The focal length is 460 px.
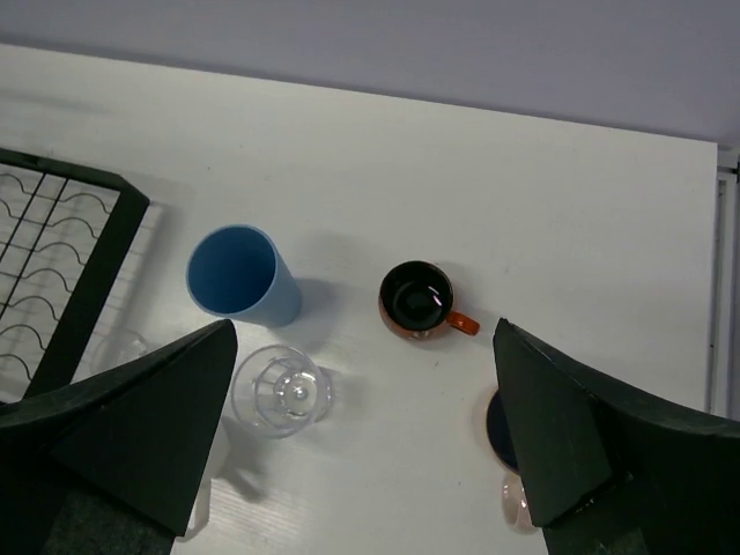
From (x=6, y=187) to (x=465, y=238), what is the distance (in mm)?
611

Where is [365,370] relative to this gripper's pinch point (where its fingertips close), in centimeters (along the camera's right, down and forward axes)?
(-0.9, 8.5, 34.5)

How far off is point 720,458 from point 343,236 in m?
0.505

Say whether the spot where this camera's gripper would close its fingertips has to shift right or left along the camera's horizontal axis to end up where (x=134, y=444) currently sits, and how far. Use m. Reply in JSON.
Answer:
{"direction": "left", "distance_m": 0.044}

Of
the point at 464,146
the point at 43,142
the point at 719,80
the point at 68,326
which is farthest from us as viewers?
the point at 43,142

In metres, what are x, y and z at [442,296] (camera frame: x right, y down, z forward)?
(0.064, 0.022, 0.465)

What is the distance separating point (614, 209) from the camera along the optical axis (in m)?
0.519

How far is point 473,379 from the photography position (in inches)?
18.88

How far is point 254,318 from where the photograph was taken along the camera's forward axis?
1.412 ft

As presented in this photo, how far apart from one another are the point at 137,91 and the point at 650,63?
0.651 meters

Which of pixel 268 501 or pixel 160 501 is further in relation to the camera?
pixel 268 501

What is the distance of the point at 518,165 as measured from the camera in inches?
21.58

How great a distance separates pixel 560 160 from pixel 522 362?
1.599 ft

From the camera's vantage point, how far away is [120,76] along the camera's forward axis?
65.8 centimetres

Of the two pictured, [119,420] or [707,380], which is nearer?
[119,420]

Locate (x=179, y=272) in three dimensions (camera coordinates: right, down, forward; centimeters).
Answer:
(-24.4, -0.4, 55.4)

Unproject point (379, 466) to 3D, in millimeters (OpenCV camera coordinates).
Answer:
(0, 196, 464)

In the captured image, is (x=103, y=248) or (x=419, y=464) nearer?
(x=419, y=464)

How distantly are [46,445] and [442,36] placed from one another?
514 mm

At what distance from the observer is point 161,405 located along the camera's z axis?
10.0cm

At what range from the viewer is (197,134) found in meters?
0.612

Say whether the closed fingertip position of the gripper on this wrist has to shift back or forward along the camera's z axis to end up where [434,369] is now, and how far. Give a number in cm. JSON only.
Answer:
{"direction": "forward", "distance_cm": 33.8}

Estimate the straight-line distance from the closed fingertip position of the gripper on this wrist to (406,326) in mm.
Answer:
306

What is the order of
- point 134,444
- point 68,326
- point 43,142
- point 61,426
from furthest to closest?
point 43,142
point 68,326
point 134,444
point 61,426

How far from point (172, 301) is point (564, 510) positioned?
53.4 centimetres

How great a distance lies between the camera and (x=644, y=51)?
0.435 meters

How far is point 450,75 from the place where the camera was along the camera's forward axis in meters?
0.535
